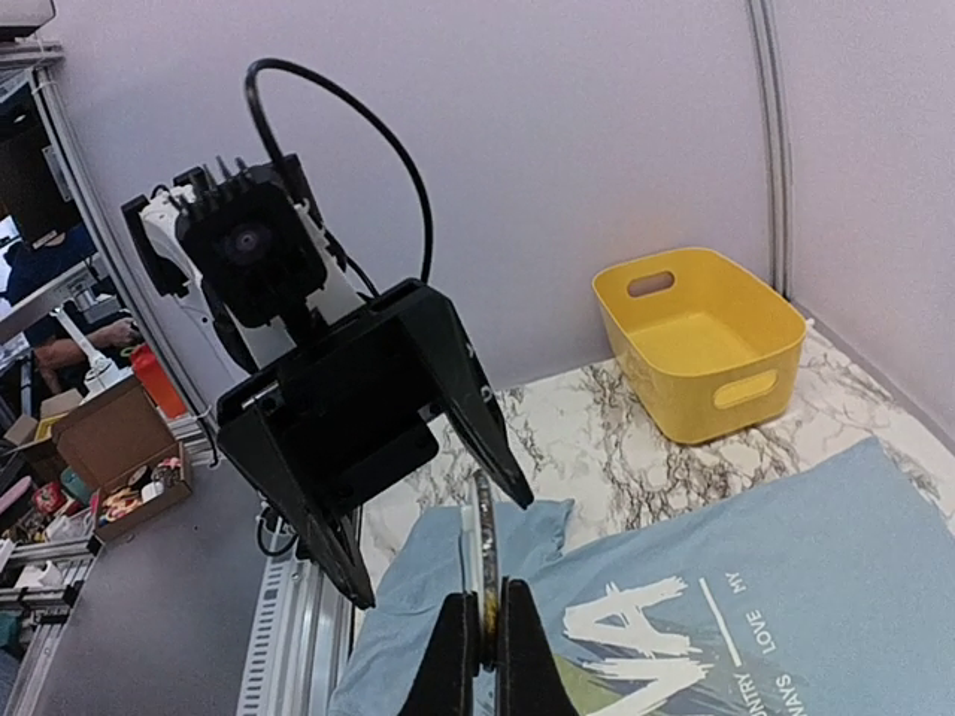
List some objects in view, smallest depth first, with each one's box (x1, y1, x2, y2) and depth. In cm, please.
1. blue t-shirt: [330, 439, 955, 716]; 35.3 cm
2. yellow plastic basket: [594, 249, 806, 445]; 69.5 cm
3. cardboard box: [52, 376, 191, 541]; 76.3 cm
4. orange bottle: [131, 345, 188, 421]; 92.5 cm
5. cardboard box: [3, 389, 82, 485]; 212.3 cm

